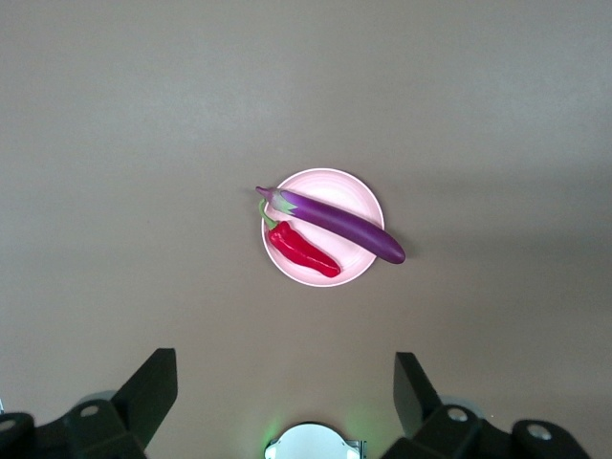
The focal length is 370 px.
What distance is the surface at (243,77) from the camera at? (Unit: centimeters) A rough figure will do. Just the number.
58
camera to the surface at (474,263) distance pls
(Unit: centimeters) A rough figure will do. Just the number.
63
What's the distance to the surface at (38,113) from the camera position? (Unit: centimeters) A rough figure will do. Just the number.
61
What's the distance from my viewpoint to the surface at (158,102)? (Unit: centimeters) A rough figure will do. Just the number.
60
camera to the surface at (482,64) distance pls
(Unit: centimeters) A rough figure will do. Just the number.
55
How far apart, point to point, are the surface at (474,263) and the surface at (501,183)? (Unit: centimeters) A rough figure will do. Just the number.
14
Is the surface at (420,162) in excess of 30 cm from the lens?
Yes.
Depth reading at the surface at (501,183)? (Unit: centimeters) A rough figure will do. Just the number.
59
